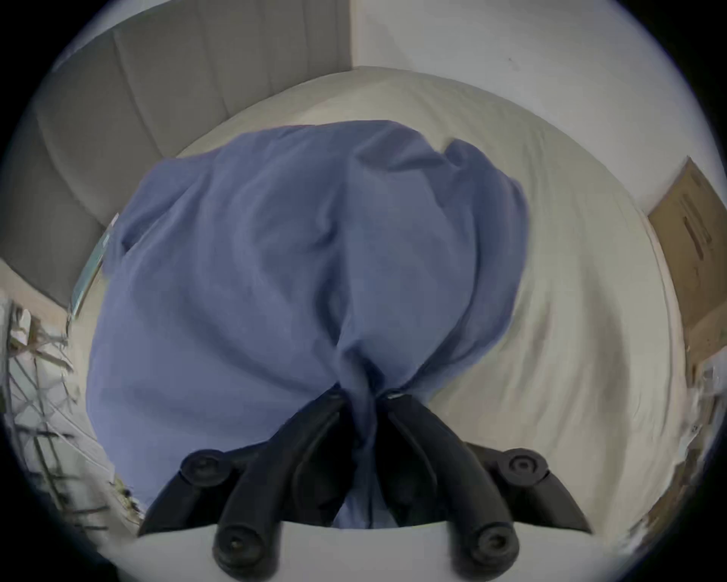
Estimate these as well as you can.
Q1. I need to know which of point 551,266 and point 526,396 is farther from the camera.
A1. point 551,266

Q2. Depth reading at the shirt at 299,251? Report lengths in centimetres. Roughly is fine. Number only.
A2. 12

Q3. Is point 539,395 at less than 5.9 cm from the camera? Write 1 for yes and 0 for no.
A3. 0

